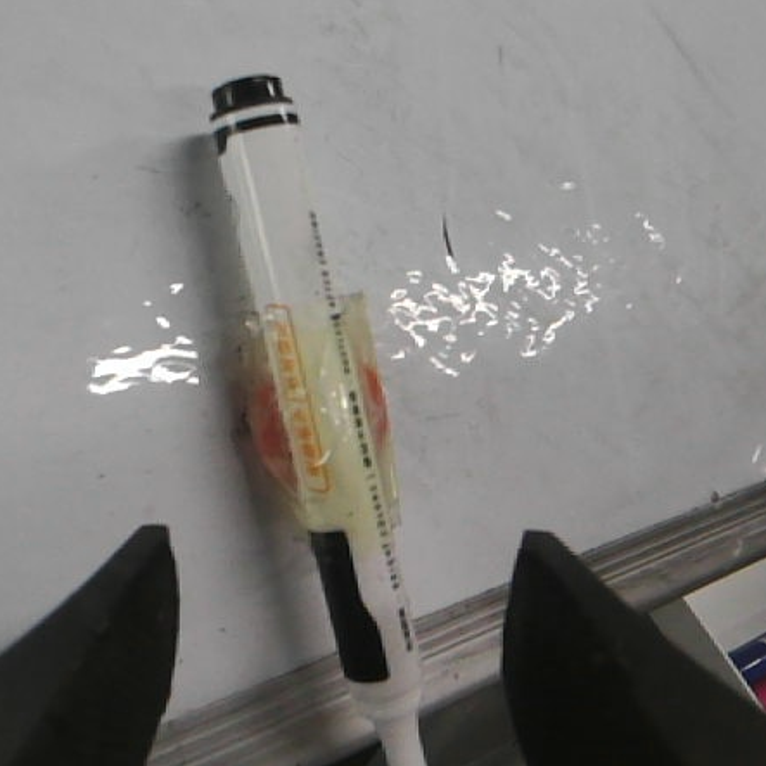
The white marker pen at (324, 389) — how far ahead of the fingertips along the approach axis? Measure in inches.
The white marker pen at (324, 389): 1.6 inches.
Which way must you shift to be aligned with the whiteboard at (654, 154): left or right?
It's right for the whiteboard at (654, 154).
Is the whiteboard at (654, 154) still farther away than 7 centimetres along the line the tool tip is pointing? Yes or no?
yes
